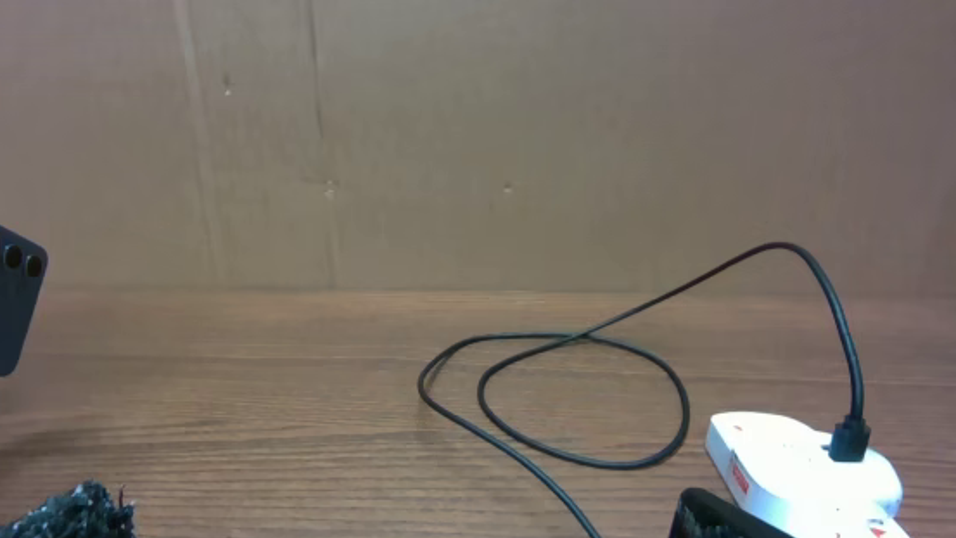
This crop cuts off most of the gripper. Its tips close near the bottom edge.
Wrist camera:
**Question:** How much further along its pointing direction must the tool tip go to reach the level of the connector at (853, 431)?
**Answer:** about 0.171 meters

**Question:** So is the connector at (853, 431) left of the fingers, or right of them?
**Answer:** right

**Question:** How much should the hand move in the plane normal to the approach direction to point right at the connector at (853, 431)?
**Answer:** 0.238 meters to the right, then 0.110 meters down

